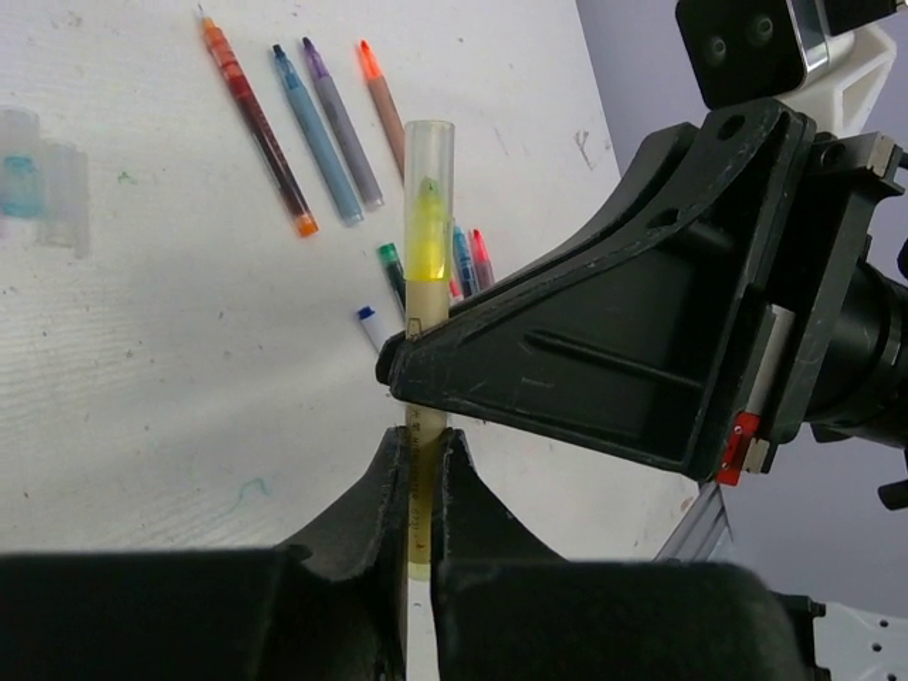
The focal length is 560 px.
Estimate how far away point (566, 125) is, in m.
0.589
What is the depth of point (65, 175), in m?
0.217
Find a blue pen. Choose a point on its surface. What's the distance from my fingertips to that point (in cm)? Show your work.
Where the fingertips would meet: at (432, 436), depth: about 14.8 cm
Blue pen: at (301, 102), depth: about 30.6 cm
Ahead = object depth - fingertip depth = 30.6 - 14.8 = 15.8 cm
Right of the fingertips: about -8.2 cm
Down from the fingertips: about -15.9 cm
Straight-line distance = sqrt(ahead^2 + right^2 + down^2) = sqrt(15.8^2 + (-8.2)^2 + (-15.9)^2) = 23.9 cm
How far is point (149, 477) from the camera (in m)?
0.220
